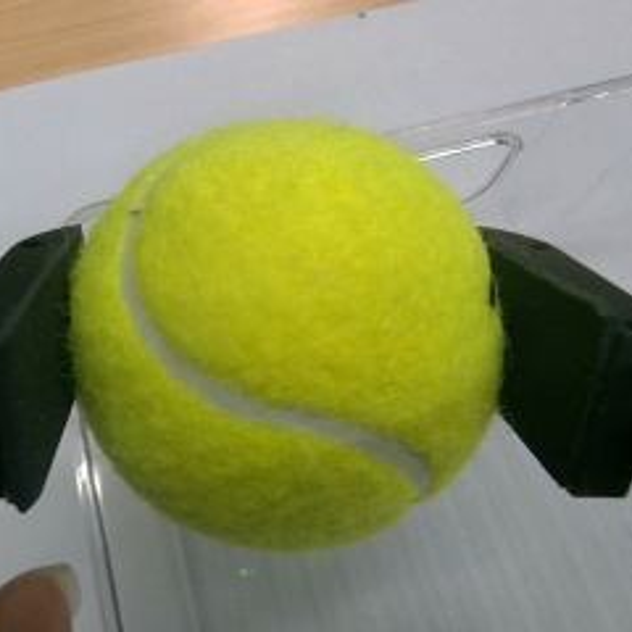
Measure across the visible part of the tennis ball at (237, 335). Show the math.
True span ≈ 6.9 cm
Endpoints: (72, 335), (501, 335)
Apparent span = 501 - 72 = 429 px
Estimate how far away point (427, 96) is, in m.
0.237
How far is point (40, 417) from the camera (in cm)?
8.7
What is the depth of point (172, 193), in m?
0.088
